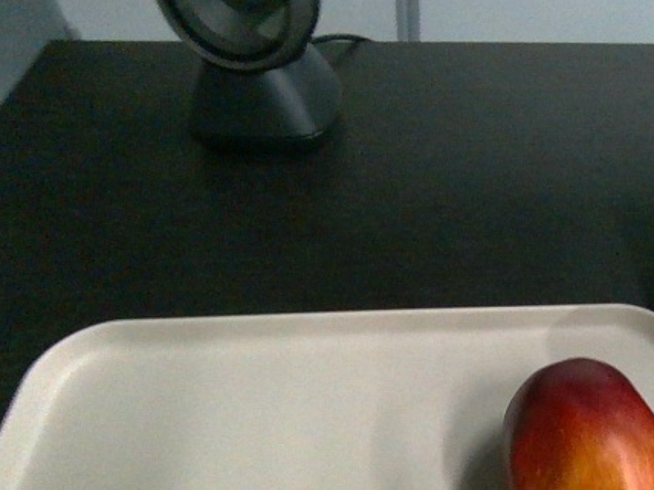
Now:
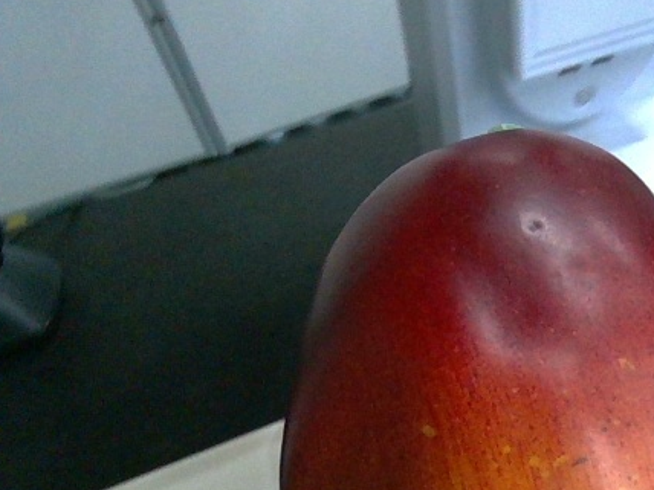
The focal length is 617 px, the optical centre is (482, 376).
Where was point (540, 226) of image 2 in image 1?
moved
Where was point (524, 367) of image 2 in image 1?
moved
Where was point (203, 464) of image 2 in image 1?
[488, 318]
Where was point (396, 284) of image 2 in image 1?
moved
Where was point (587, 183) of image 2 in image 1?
moved
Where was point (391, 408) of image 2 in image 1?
moved
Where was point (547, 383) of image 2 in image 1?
moved
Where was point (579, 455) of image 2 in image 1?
moved
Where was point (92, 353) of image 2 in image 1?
[365, 175]
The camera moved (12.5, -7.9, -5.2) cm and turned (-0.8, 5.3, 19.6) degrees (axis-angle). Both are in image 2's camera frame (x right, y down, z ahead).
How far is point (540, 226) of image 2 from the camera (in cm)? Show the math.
Match in image 1: it moved, so can't triangulate
Estimated depth ≈ 7.1 cm
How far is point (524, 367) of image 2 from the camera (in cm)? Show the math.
Match in image 1: it moved, so can't triangulate
Estimated depth ≈ 6.4 cm
